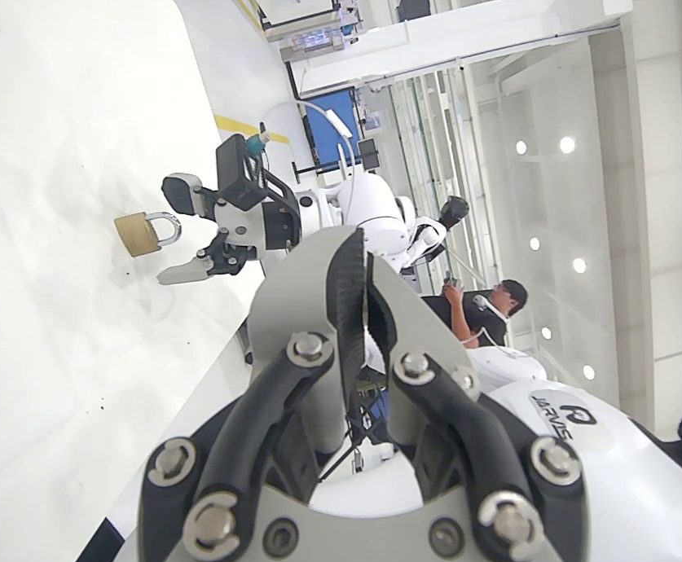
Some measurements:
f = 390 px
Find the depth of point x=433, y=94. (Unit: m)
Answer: Seen from the camera, point x=433, y=94 lies at a depth of 5.57 meters.
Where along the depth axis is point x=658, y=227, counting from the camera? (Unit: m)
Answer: The camera depth at point x=658, y=227 is 3.17 meters.
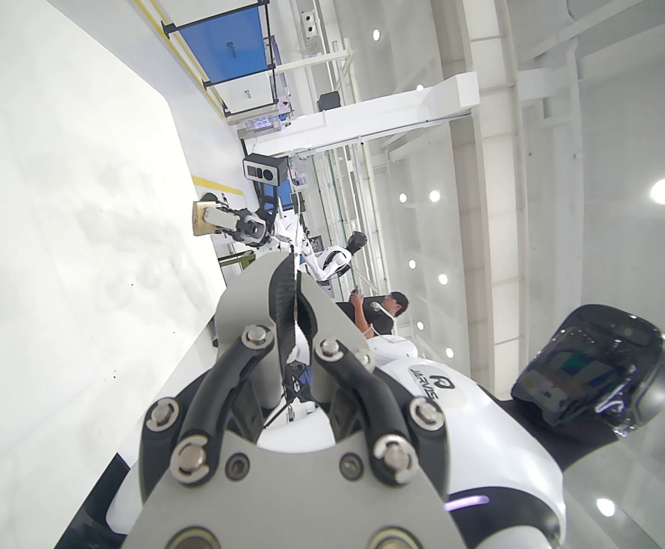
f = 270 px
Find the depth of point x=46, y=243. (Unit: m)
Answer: Seen from the camera, point x=46, y=243 lies at a depth of 0.25 meters.
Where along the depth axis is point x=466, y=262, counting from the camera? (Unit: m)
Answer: The camera depth at point x=466, y=262 is 4.37 meters.
